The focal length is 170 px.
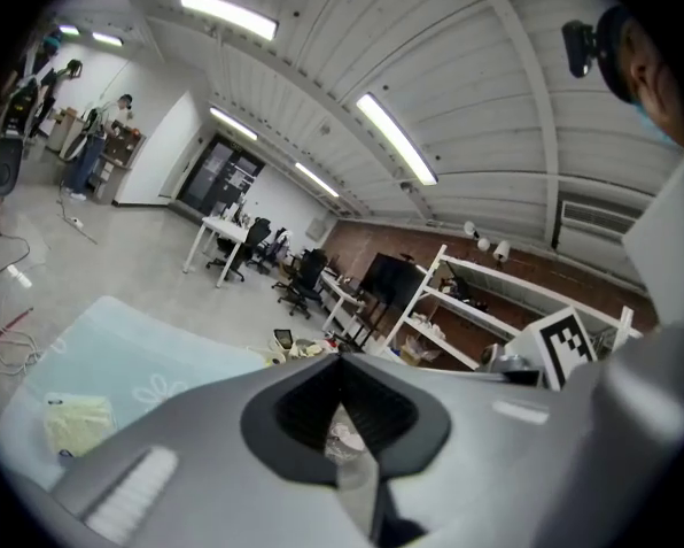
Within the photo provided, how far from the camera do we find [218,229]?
1779mm

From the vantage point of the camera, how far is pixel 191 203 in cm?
369.3

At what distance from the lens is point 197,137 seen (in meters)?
2.681

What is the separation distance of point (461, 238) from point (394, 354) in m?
2.066

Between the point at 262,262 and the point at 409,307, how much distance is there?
11.044 ft

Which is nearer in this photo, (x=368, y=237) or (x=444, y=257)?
(x=444, y=257)

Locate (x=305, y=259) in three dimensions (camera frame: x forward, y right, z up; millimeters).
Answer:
(3096, -659, 273)

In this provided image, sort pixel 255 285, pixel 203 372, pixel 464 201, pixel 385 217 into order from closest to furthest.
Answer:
pixel 203 372, pixel 464 201, pixel 255 285, pixel 385 217

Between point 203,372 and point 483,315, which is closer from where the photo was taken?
point 203,372

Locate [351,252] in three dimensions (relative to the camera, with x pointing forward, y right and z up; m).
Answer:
(4.418, 0.254, 0.563)

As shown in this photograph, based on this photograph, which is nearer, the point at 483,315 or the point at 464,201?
the point at 483,315

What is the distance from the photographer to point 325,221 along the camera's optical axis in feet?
18.032

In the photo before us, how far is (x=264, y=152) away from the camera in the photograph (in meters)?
3.884

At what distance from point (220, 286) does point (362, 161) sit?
3.023 metres

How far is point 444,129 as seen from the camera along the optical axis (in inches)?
50.84

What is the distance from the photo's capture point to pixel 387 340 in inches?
75.35

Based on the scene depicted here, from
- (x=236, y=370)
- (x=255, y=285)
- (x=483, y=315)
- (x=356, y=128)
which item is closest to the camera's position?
(x=236, y=370)

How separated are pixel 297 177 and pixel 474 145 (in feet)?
14.728

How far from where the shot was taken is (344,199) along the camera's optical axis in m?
4.243

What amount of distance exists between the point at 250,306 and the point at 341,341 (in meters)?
1.561

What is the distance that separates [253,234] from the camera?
262.1cm

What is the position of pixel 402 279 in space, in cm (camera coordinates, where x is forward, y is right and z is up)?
(240.3, 86.2, -8.3)

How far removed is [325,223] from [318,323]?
139.34 inches
